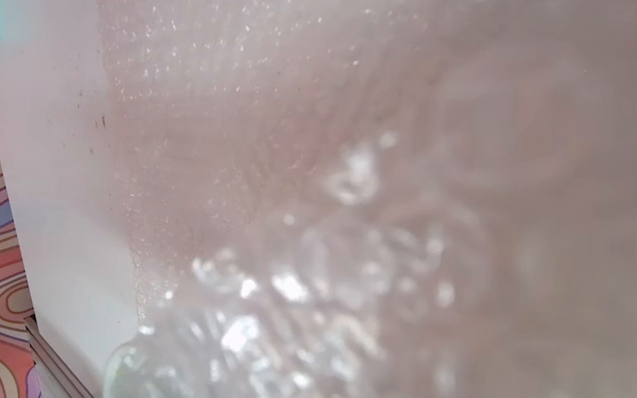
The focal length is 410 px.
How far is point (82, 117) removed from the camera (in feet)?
0.98

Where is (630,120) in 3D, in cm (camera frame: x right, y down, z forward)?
(7.0, -1.6, 11.0)

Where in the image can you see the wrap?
[311,278]

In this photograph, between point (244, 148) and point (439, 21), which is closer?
point (439, 21)

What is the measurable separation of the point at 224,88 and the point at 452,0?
10.2 cm

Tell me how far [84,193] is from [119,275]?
74 millimetres

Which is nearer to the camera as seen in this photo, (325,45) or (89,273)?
(325,45)

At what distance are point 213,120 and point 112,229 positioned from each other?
0.528 ft

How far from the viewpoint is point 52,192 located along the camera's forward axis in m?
0.38

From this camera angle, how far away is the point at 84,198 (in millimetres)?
326

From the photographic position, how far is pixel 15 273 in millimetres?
537

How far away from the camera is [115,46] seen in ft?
0.81

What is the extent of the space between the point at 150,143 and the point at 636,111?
0.719 feet

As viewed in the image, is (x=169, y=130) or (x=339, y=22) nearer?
(x=339, y=22)

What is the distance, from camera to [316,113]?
0.532 ft

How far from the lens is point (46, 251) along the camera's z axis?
431 mm

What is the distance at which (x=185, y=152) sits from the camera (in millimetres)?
219

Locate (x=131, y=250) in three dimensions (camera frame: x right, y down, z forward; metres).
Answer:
(-0.140, 0.035, 0.286)
